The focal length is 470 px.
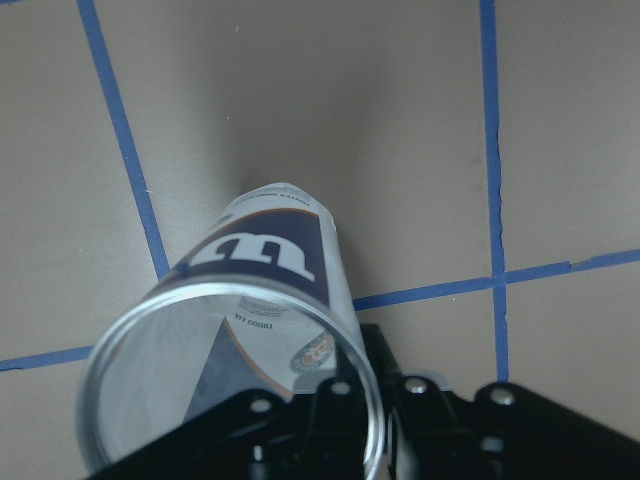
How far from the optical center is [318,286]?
13.8 cm

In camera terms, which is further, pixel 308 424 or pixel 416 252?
pixel 416 252

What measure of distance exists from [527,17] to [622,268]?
0.198m

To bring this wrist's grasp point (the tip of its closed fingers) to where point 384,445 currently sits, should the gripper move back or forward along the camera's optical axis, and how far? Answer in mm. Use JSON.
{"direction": "back", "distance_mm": 29}

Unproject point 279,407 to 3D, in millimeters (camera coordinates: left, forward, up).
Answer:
(11, 109, -39)

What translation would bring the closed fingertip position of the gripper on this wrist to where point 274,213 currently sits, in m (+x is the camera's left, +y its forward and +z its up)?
(0.034, 0.038, 0.049)

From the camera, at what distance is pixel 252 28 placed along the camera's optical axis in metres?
0.286

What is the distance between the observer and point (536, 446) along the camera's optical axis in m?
0.093

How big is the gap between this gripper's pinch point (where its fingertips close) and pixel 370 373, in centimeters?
3.4

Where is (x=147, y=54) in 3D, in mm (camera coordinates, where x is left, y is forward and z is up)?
(111, 286, 113)

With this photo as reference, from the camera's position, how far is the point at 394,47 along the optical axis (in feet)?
0.968

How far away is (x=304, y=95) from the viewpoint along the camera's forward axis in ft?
0.985

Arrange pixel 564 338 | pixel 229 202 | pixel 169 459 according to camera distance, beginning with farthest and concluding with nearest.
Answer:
1. pixel 564 338
2. pixel 229 202
3. pixel 169 459

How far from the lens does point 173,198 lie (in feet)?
1.032

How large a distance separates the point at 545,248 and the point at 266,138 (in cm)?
21.7

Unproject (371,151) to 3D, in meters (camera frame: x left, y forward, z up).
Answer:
(-0.029, 0.314, 0.058)

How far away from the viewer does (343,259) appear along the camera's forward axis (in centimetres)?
33.7

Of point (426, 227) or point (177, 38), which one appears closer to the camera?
point (177, 38)

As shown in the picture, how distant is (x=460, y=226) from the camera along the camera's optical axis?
33.5 centimetres

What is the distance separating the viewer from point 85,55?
0.284m

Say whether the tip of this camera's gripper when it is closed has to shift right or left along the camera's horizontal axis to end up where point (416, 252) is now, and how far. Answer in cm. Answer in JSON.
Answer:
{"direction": "right", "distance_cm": 5.2}

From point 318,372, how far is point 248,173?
211 mm

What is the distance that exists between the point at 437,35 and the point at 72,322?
0.318 meters

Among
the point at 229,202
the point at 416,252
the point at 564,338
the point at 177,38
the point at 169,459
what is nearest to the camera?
the point at 169,459

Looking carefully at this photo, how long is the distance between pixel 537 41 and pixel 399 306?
202mm

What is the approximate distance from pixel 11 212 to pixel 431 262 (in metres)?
0.290

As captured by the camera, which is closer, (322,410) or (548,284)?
(322,410)
